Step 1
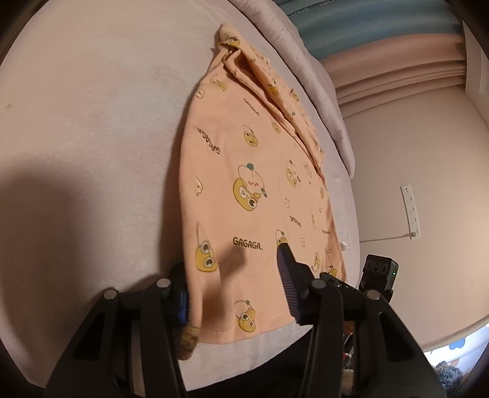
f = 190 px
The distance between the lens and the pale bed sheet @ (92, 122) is 0.07 m.
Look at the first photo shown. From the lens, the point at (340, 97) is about 1.25 m away.
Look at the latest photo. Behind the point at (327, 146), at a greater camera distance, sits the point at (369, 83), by 0.44 m.
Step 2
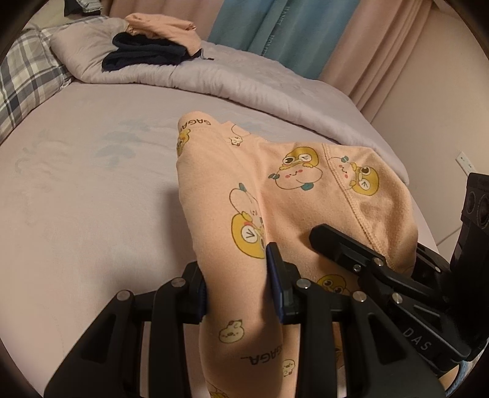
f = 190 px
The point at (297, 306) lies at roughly 0.06 m from the camera.
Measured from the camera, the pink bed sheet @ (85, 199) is 0.15 m away.
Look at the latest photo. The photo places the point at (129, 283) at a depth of 0.13 m.
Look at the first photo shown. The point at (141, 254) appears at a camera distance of 0.08 m.
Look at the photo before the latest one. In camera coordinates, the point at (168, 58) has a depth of 0.12 m.
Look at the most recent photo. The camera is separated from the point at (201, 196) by 0.09 m.
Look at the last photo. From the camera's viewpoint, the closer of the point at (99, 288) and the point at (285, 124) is the point at (99, 288).
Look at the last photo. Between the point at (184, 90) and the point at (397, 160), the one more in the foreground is the point at (184, 90).
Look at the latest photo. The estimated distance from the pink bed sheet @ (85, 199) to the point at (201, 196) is 0.16 m.
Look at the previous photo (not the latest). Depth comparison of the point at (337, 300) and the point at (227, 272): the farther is the point at (227, 272).
